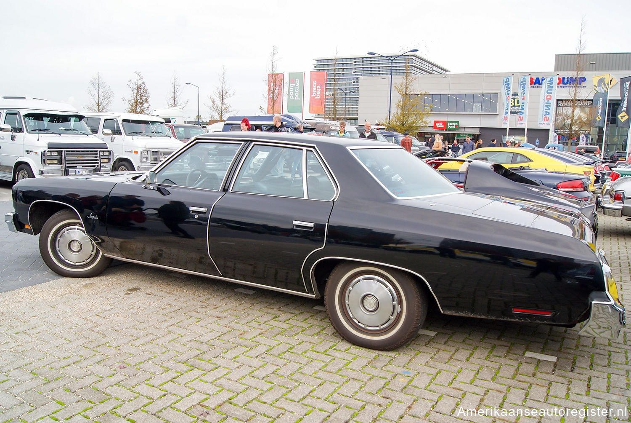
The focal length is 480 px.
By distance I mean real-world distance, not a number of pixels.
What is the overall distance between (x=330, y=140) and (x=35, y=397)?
2675 millimetres

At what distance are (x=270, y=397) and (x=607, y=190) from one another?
785 centimetres

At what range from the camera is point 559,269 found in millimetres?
2971

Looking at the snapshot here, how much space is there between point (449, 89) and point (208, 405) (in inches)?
2620

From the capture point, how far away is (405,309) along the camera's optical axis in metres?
3.37

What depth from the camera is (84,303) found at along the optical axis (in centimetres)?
429

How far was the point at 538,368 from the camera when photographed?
333 cm

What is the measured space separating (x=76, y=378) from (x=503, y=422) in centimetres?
256

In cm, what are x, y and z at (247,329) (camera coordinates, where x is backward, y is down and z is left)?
(-387, 94, 54)

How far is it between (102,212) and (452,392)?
11.4ft

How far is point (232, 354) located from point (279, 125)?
6554 millimetres

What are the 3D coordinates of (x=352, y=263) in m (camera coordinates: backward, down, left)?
(-3.51, 0.38, -0.27)

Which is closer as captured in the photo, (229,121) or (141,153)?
(141,153)

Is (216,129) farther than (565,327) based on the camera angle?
Yes

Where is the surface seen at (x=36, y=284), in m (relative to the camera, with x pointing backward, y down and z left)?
(-4.79, 0.72, 2.76)

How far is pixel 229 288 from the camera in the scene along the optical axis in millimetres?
4879

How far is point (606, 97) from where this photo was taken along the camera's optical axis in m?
32.5

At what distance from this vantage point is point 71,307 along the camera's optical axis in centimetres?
420

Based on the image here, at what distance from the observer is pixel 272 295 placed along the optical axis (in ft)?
15.4

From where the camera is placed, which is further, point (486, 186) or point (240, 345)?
point (486, 186)

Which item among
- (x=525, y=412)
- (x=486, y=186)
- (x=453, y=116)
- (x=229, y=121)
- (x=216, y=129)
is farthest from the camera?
(x=453, y=116)

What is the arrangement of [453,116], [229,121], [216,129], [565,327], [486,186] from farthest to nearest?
[453,116]
[216,129]
[229,121]
[486,186]
[565,327]

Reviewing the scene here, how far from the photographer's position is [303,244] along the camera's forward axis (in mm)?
3623
